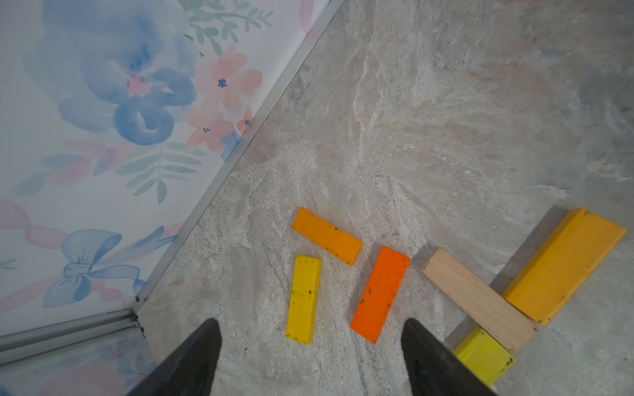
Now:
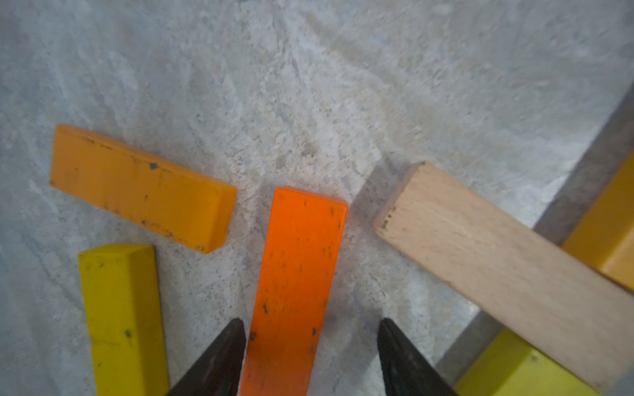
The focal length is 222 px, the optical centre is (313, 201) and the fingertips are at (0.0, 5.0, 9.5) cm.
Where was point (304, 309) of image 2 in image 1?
[386, 295]
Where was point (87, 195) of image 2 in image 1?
[306, 234]
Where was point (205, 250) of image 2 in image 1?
[350, 264]
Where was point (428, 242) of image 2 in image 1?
[441, 277]
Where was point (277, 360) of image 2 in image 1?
[370, 313]
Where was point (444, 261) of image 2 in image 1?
[447, 286]
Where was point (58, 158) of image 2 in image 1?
[298, 218]
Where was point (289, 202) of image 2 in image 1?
[387, 252]
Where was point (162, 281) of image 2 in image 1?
[321, 275]
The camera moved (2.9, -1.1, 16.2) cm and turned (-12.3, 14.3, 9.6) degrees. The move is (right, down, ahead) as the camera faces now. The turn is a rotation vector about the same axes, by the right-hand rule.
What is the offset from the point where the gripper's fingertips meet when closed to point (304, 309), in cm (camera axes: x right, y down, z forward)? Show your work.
Same point in image 1: (386, 295)
Lens distortion: small, but non-square pixels can throw off triangulation
Depth by eye ≈ 8.7 cm
Right of the camera ≈ -0.3 cm
Down from the camera ≈ 4.0 cm
Offset = (right, down, depth) − fingertips = (-0.3, 4.0, 8.7) − (0.0, 5.0, 9.5) = (-0.3, -1.0, -0.8) cm
Would the fingertips close on that exact spot? maybe
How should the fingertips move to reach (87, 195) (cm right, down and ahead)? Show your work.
Same point in image 1: (306, 234)
Lens distortion: small
Corrected for the turn = (306, 234) rotated by (12.3, -14.3, -9.6) degrees = (251, 192)
Parallax in x = 251 − 87 = 164 px
Pixels from centre = 251 − 313 = -62 px
Depth = (focal length × move right − pixels from centre × move ahead) / parallax = (222 × 2.9 − (-62) × 16.2) / 164 = (643.8 − (-1004.4)) / 164 = 1648.2 / 164 = 10.1 cm
Right of the camera = (x − centre x) × depth / focal length = (87 − 313) × 10.1 / 222 = -10.3 cm
Down from the camera = (y − centre y) × depth / focal length = (195 − 201) × 10.1 / 222 = -0.3 cm
Offset = (right, down, depth) − fingertips = (-10.3, -0.3, 10.1) − (0.0, 5.0, 9.5) = (-10.3, -5.3, 0.6) cm
Would the fingertips close on that exact spot? no
